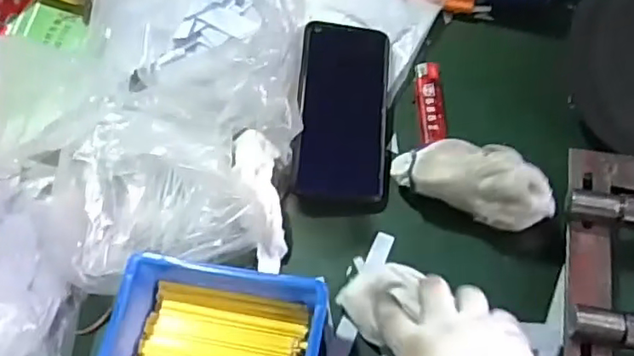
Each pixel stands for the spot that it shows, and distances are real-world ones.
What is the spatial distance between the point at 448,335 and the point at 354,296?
0.095 m

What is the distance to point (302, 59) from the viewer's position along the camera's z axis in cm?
53.2

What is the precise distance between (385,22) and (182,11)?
0.189 m

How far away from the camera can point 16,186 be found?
51.9 cm

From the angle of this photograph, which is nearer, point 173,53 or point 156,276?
point 156,276

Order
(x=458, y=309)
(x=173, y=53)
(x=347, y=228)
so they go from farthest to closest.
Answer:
(x=173, y=53)
(x=347, y=228)
(x=458, y=309)

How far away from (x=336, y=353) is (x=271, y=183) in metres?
0.142

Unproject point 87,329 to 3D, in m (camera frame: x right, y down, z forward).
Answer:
(-0.175, 0.115, 0.459)

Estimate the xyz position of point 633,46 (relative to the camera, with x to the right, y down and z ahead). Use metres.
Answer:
(0.248, -0.103, 0.473)

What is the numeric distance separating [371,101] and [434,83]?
61mm

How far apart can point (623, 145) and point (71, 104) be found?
1.586 feet

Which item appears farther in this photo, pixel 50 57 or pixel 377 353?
pixel 50 57

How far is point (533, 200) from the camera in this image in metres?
0.434

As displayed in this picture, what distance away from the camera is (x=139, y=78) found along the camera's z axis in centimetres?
53.2

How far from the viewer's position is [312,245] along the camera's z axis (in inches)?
19.49

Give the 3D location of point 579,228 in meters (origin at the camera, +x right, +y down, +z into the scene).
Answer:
(0.197, 0.038, 0.454)

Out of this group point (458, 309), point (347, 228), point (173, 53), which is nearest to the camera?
point (458, 309)

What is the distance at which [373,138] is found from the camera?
512 millimetres

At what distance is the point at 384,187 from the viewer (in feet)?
1.640

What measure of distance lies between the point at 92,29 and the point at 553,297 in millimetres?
473

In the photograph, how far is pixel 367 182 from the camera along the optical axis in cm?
50.1

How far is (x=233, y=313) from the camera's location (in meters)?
0.458

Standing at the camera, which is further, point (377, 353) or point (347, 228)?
point (347, 228)
